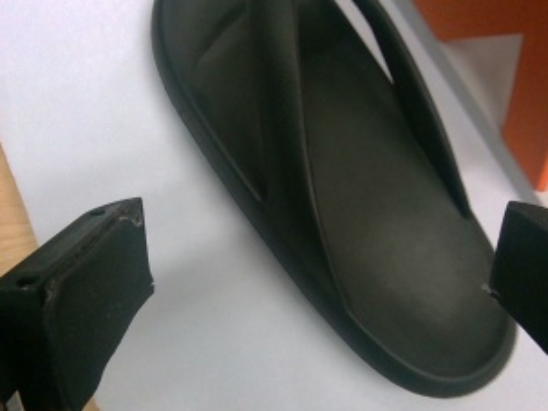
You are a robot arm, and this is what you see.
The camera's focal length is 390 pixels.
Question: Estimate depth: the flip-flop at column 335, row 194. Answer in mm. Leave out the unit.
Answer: 203

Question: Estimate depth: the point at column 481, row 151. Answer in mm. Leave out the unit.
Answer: 235

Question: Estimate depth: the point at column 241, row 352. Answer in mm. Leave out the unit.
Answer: 196

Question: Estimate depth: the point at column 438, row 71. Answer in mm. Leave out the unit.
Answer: 248

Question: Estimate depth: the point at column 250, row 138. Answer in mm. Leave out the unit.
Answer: 204

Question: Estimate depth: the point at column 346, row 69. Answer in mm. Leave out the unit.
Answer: 222

